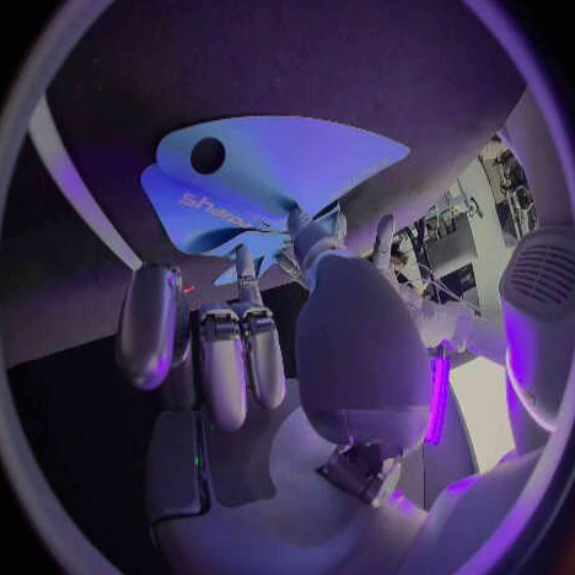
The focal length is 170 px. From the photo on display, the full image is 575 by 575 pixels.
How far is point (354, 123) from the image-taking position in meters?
0.073

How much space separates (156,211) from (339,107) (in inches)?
4.12

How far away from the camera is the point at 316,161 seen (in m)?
0.095

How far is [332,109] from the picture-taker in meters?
0.062

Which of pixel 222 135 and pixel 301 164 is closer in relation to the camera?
pixel 222 135

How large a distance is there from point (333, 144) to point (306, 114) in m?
0.031

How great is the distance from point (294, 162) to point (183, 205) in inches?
2.66

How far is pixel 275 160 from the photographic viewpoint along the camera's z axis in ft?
0.269

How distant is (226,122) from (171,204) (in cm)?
4.7

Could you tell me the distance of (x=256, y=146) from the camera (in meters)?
0.068

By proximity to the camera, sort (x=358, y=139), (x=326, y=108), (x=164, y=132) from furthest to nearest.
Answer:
(x=358, y=139), (x=326, y=108), (x=164, y=132)

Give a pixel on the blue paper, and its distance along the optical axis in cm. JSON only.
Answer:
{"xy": [272, 175], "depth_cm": 9.1}

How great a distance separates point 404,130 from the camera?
83mm

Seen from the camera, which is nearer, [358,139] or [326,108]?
[326,108]

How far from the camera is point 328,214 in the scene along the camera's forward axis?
168 millimetres

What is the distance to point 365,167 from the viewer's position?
118 millimetres

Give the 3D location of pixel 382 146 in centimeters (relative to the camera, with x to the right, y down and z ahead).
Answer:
(7.3, -8.6, 9.7)

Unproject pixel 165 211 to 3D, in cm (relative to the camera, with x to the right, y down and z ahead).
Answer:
(-6.7, -3.3, 7.3)
